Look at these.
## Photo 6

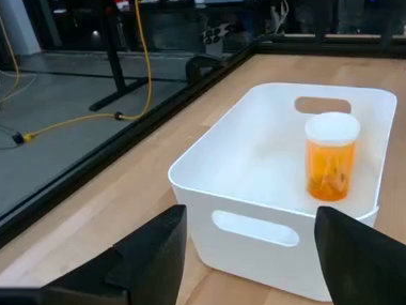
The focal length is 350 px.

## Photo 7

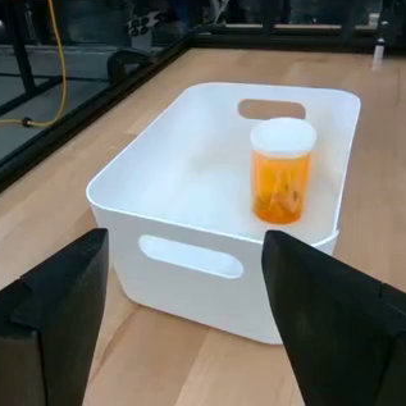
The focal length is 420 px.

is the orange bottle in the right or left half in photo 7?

Right.

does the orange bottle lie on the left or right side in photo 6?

Right.

